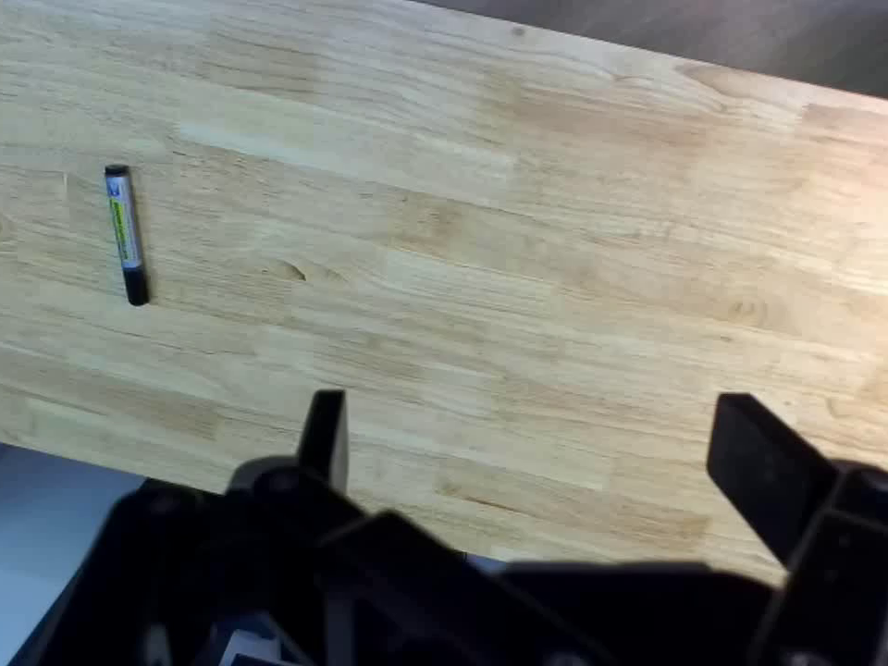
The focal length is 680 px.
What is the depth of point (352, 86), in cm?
53.3
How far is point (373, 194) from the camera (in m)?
0.570
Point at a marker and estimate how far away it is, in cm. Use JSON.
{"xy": [126, 234], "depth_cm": 60.0}
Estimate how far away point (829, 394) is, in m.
0.597
